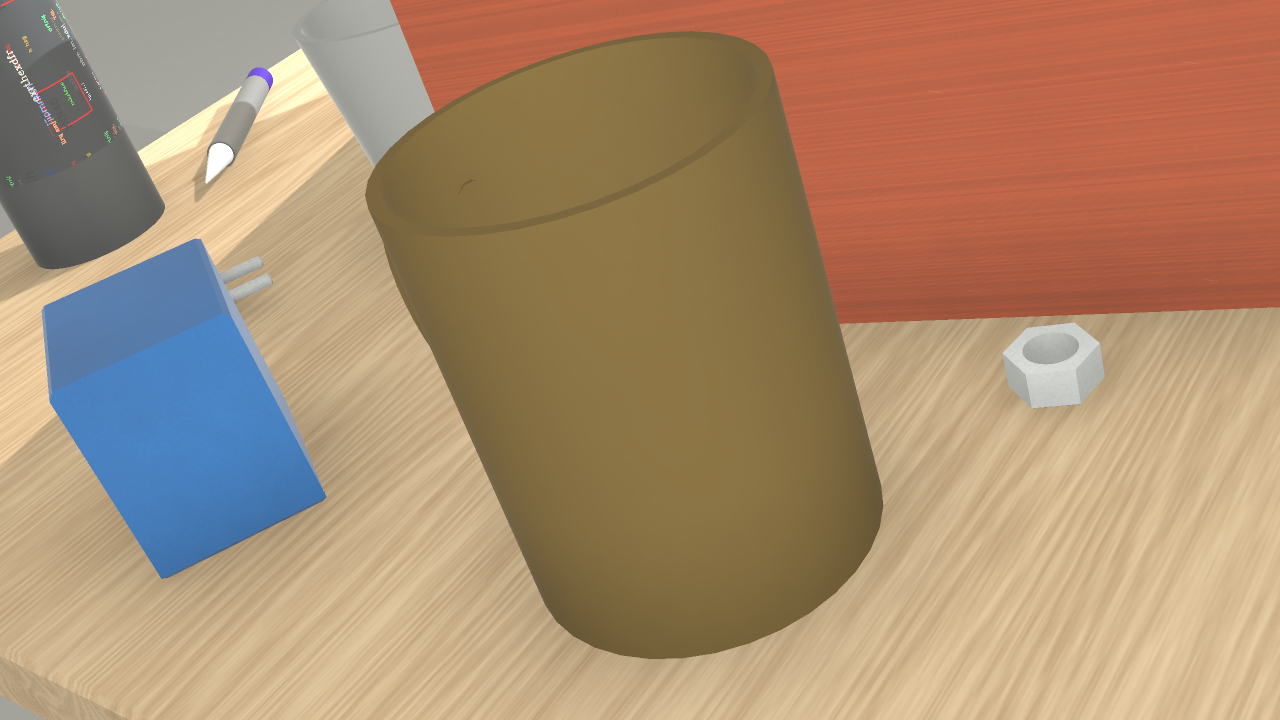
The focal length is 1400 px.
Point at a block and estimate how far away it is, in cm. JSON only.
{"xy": [176, 408], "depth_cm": 35.8}
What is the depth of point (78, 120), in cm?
57.5
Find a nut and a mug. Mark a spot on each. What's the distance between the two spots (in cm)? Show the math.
Nut: pixel (1054, 365), depth ≈ 32.4 cm
Mug: pixel (640, 338), depth ≈ 25.3 cm
Gap across the image ≈ 9.6 cm
Depth gap = 32.4 - 25.3 = 7.1 cm
Distance = √(gap across the image² + depth gap²) = √(9.6² + 7.1²) = 11.9 cm
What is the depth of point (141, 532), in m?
0.368
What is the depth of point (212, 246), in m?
0.568
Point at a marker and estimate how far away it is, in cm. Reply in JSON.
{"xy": [238, 121], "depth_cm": 66.0}
